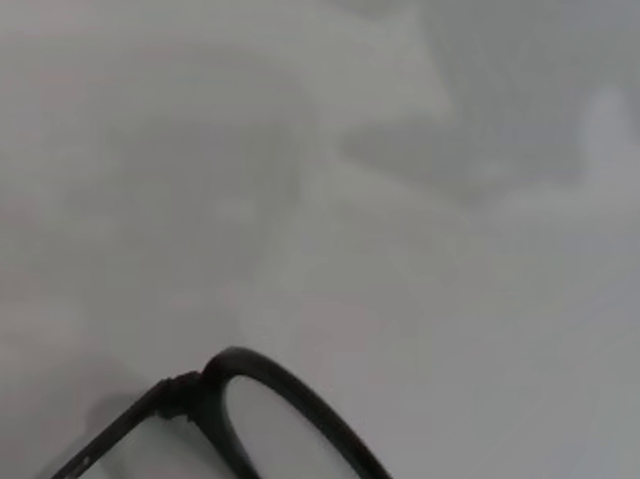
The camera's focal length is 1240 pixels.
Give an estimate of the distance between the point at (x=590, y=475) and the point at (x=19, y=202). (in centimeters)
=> 12.8 cm
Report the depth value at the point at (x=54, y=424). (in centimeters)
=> 21.7 cm
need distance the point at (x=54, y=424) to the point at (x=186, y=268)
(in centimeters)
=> 4.3 cm
